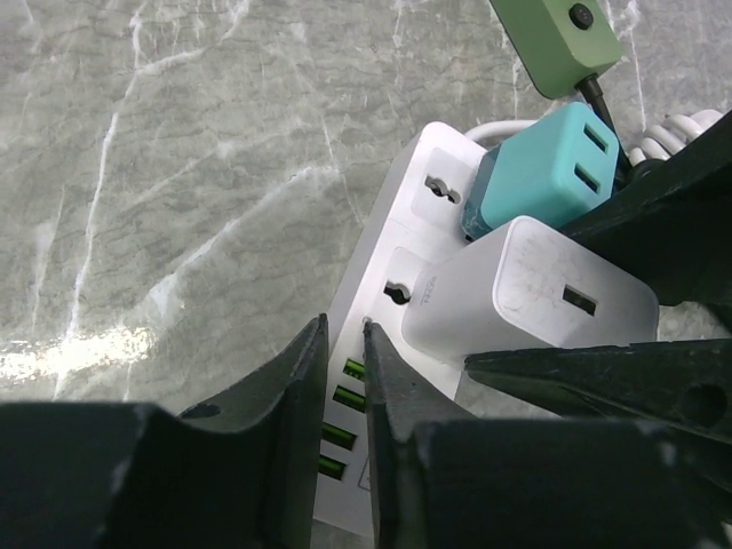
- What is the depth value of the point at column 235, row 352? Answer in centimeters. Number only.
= 16.6
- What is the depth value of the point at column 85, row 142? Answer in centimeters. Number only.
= 16.4
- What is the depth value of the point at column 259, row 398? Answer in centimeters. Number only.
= 8.3
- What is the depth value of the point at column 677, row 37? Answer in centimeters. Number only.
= 34.4
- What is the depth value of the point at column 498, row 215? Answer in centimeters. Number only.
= 15.2
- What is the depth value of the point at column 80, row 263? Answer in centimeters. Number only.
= 15.4
